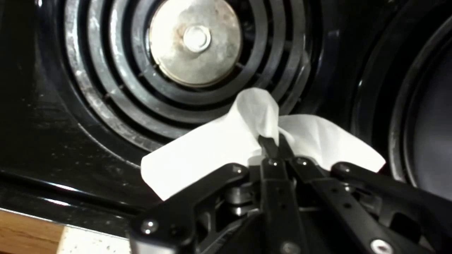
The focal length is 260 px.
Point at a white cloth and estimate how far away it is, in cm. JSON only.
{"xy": [197, 159], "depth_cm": 17.0}
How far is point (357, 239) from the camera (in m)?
0.072
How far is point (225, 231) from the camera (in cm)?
11.4
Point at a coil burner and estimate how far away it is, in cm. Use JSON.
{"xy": [190, 77], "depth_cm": 15.9}
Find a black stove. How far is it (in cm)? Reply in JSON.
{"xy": [28, 148], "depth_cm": 16.6}
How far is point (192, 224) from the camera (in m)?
0.088
